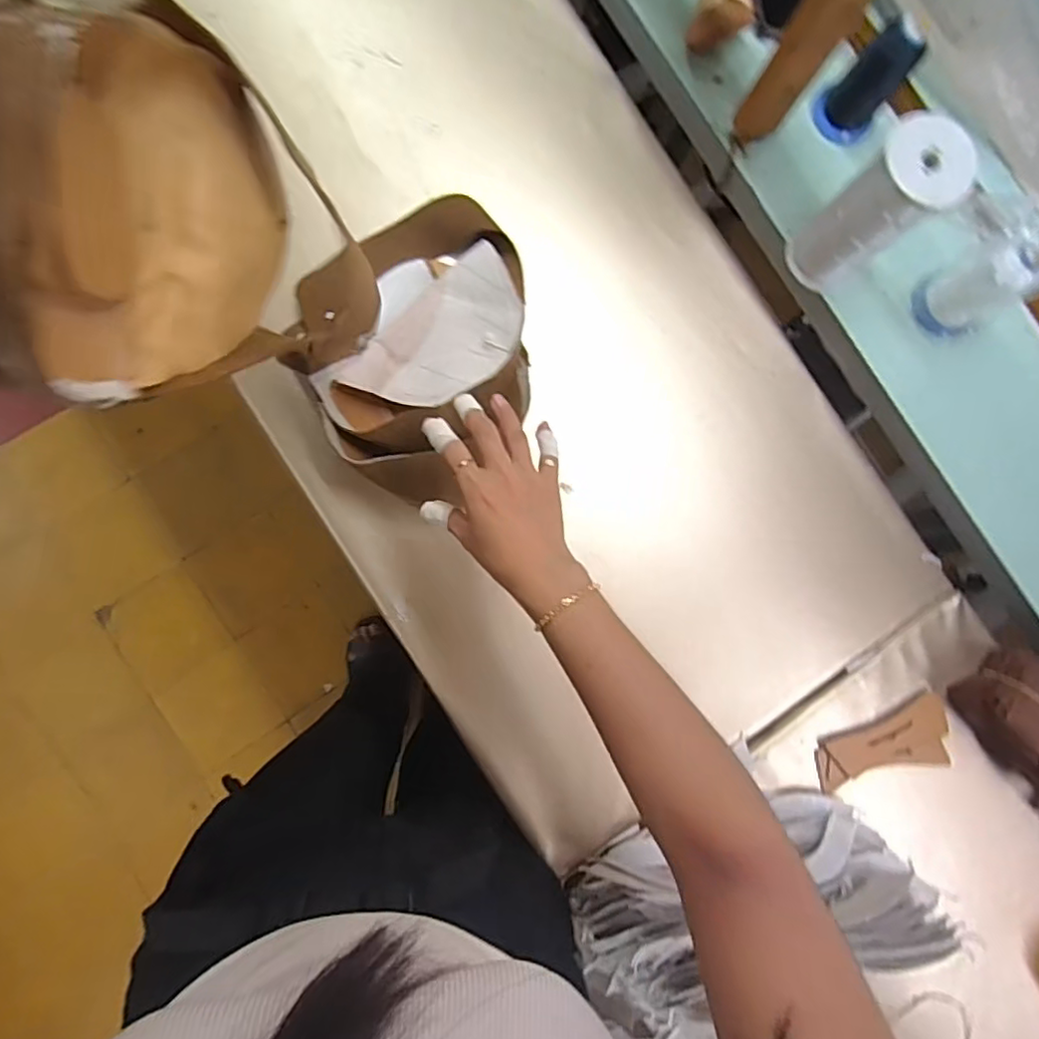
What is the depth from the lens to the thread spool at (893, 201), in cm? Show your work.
Edge pixels: (962, 127), (804, 287)
True size parallel to the image plane: about 21.4 cm
Apparent size = sqrt((962 - 804)^2 + (287 - 127)^2) = 225 px
Focal length: about 620 px
Depth = focal length * true size / apparent size = 620 * 21.4 / 225 = 59.0 cm
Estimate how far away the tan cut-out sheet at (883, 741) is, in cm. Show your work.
Edge pixels: (814, 757), (949, 725)
True size parallel to the image plane: about 14.4 cm
Apparent size = sqrt((949 - 814)^2 + (757 - 725)^2) = 139 px
Depth = focal length * true size / apparent size = 620 * 14.4 / 139 = 64.2 cm
